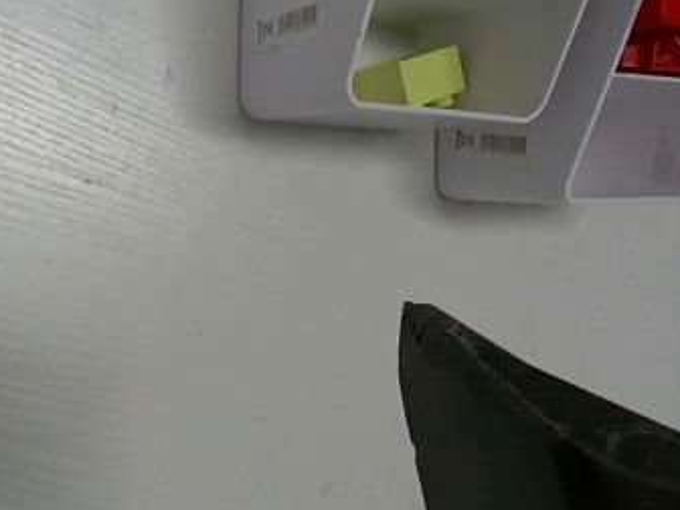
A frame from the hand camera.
Which one is more in the foreground, pixel x=207, y=294 or pixel x=434, y=280? Pixel x=207, y=294.
What's the camera-distance offset of pixel x=304, y=332 beyond pixel x=324, y=94? A rough figure will do. About 7 centimeters.
Measure how far pixel x=260, y=353 and pixel x=207, y=294 are from each other. A rough figure will do. About 4 centimeters.
